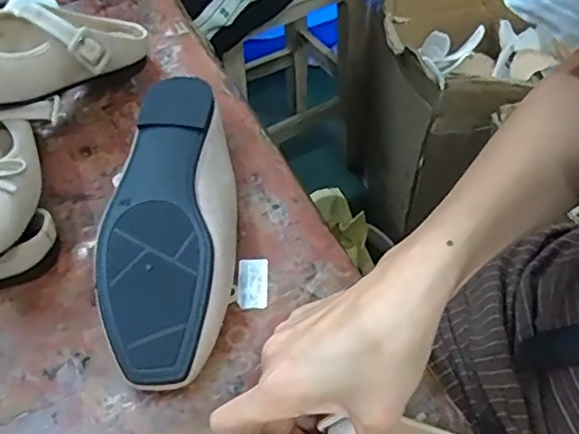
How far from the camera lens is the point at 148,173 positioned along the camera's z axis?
0.41 m

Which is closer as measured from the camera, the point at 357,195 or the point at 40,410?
the point at 40,410

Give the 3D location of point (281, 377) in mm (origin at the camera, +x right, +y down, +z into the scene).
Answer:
(-4, 79, 292)

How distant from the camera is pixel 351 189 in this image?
133.9cm

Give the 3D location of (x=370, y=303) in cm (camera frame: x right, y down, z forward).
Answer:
(4.0, 4.3, 29.7)

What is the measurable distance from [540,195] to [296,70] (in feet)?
3.71

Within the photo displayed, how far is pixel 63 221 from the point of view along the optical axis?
445 millimetres

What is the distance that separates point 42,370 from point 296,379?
0.600 ft

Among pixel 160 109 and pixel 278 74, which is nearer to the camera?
pixel 160 109

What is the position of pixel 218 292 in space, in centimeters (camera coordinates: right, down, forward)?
(-4.5, 4.8, 37.2)

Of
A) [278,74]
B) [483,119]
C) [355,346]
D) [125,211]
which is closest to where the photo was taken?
[355,346]

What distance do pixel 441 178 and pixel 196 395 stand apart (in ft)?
2.29

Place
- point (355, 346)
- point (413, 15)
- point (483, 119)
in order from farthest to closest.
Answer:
point (413, 15)
point (483, 119)
point (355, 346)

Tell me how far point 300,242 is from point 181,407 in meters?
0.14

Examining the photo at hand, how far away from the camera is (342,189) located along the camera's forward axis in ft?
4.38

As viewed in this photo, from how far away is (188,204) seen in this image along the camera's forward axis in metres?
0.40

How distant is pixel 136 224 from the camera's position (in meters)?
0.39

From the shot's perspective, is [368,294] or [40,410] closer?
[368,294]

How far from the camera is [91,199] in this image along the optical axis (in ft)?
1.51

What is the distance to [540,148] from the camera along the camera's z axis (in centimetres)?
34.3

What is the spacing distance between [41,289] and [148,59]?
0.24 m

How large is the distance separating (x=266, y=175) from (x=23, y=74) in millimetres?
197

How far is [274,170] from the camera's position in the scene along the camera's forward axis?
47.1cm
